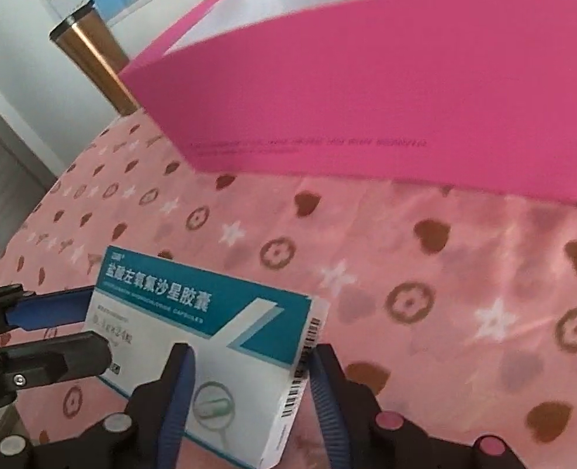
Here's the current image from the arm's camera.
The depth of the surface at x=327, y=51 is 14.6 centimeters.
The surface at x=327, y=51 and the surface at x=534, y=309 are 14.1 centimeters apart.
In the depth comparison of the surface at x=304, y=309 and the surface at x=81, y=15, the closer one is the surface at x=304, y=309.
Of the surface at x=534, y=309 and the surface at x=143, y=44, the one farther from the camera is the surface at x=143, y=44.
Measured from the camera, the surface at x=382, y=386 is 12.9 centimeters away.
